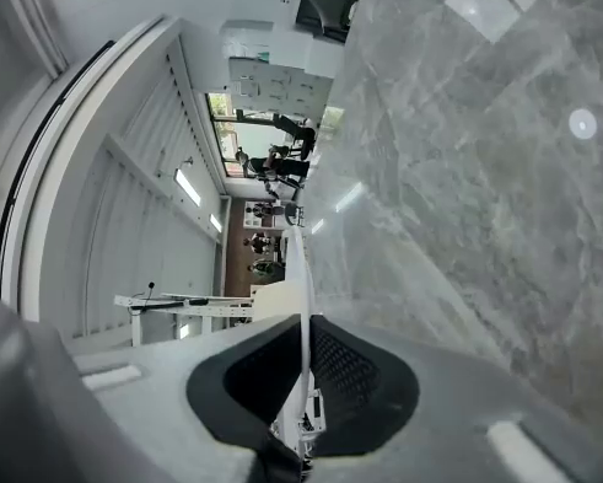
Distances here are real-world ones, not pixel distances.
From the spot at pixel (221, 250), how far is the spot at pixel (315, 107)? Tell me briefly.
About 4.13 m.
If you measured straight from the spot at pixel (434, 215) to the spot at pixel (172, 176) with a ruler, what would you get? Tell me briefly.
Roughly 3.81 m.
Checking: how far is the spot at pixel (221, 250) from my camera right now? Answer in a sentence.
Its depth is about 4.91 m.
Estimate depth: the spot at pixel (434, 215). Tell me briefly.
Close to 0.11 m.
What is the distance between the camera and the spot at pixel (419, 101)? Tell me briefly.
About 0.11 m from the camera.
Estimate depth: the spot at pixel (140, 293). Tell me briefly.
2.17 m, roughly.
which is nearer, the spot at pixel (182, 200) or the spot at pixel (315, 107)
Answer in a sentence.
The closer one is the spot at pixel (315, 107).
